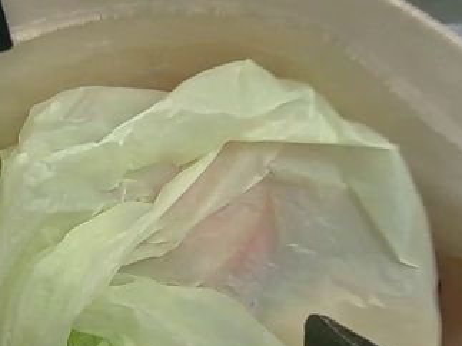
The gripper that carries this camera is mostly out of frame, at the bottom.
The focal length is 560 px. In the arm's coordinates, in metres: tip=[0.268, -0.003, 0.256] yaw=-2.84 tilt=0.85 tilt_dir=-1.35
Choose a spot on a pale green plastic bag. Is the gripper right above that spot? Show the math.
Pale green plastic bag: pixel (156, 250)
Spot straight below the gripper: (140, 324)
Error right in the picture ≈ 0.005 m
Error up in the picture ≈ 0.020 m
Picture right, in the arm's axes = (cos(yaw), sin(yaw)) = (cos(-2.84), sin(-2.84)) = (-0.955, -0.297)
Picture up, in the arm's axes = (-sin(yaw), cos(yaw)) = (0.297, -0.955)
Move = error right · picture right + error up · picture up = 0.005 · (-0.955, -0.297) + 0.020 · (0.297, -0.955) = (0.001, -0.021) m
Target = tip + move = (0.268, -0.003) + (0.001, -0.021) = (0.269, -0.024) m
Length of the move = √(0.001² + (-0.021)²) = 0.021 m
Lined up (within 0.02 m)? 0.021 ≥ 0.02, so no
